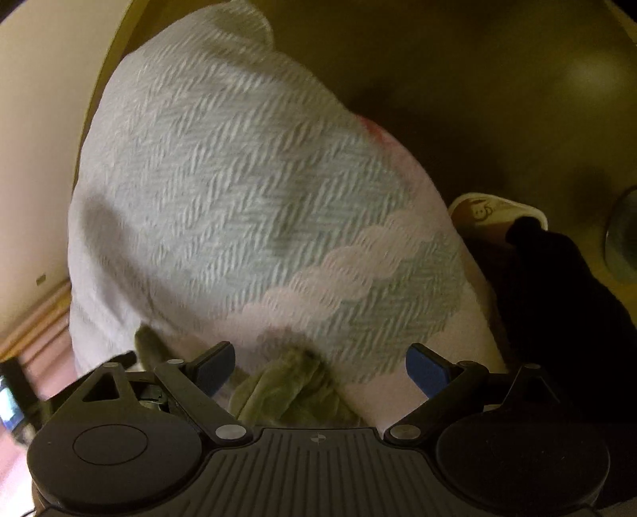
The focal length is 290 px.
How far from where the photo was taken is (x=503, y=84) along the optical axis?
0.493m

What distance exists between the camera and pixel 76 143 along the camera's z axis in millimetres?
904

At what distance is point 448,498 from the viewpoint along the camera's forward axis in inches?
1.48

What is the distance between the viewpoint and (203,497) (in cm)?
3.8

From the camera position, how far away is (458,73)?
525mm

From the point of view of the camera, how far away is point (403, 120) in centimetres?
63.1

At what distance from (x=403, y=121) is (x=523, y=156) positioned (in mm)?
317

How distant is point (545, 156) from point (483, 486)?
0.805 m

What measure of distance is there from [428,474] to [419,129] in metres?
0.737

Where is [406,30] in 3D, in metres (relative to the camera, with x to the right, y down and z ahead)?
(0.222, -0.579, 0.511)

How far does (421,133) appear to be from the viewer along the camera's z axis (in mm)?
631

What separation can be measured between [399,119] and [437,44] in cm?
23.0

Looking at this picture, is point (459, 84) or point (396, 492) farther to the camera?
point (459, 84)

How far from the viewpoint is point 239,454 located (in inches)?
2.02

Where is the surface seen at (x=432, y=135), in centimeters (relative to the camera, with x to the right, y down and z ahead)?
(28.6, -33.2, 62.4)

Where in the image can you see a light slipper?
(497, 212)

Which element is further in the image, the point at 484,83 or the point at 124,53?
the point at 124,53
